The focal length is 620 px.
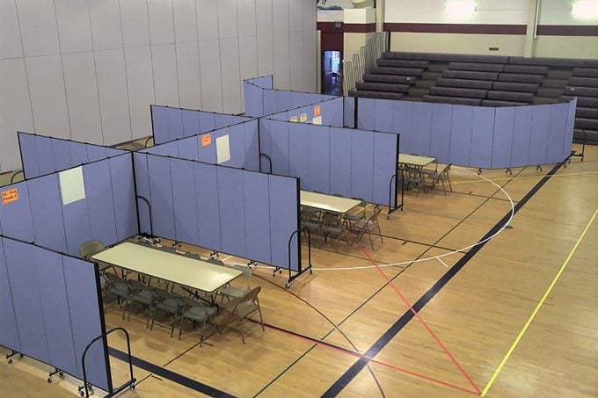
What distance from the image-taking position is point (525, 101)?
2334 cm

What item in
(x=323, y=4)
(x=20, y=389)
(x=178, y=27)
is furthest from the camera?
(x=323, y=4)

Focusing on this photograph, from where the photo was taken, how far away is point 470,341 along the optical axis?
31.5 ft

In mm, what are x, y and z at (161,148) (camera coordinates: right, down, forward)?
(-2938, -1070, 13242)

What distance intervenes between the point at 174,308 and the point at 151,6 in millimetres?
14643

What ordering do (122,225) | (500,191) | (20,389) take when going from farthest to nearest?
1. (500,191)
2. (122,225)
3. (20,389)

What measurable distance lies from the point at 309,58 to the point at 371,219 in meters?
18.3

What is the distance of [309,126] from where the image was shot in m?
15.3

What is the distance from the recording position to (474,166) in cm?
1825

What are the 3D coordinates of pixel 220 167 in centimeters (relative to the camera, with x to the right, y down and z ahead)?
(-151, -61, 1189)

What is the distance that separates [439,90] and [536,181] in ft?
28.6

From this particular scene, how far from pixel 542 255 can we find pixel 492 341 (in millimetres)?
3865

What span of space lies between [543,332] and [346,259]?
4185mm

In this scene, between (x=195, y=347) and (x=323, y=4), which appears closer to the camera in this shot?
(x=195, y=347)

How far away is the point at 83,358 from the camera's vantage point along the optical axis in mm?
7934

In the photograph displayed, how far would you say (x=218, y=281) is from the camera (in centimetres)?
960

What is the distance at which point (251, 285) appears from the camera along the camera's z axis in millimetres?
11594

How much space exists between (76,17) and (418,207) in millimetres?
11848

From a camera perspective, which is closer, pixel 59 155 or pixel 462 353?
pixel 462 353

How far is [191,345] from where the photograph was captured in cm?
961

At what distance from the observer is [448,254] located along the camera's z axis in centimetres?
1288

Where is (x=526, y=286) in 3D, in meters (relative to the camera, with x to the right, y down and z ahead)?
(4.17, 1.61, 11.38)

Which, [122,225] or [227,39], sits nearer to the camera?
[122,225]
